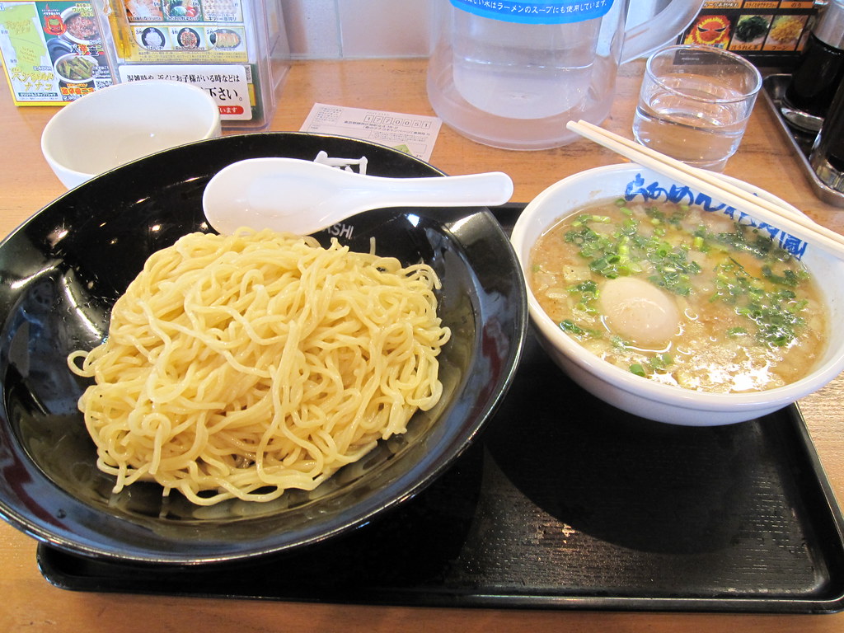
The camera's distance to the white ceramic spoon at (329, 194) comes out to 17.7 in.
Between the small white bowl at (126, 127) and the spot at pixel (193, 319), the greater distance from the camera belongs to the small white bowl at (126, 127).
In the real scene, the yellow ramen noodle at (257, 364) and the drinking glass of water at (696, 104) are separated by 14.9 in, point to point.
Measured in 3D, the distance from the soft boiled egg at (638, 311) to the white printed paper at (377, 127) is 11.7 in.
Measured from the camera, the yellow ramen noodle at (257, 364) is 15.2 in away.
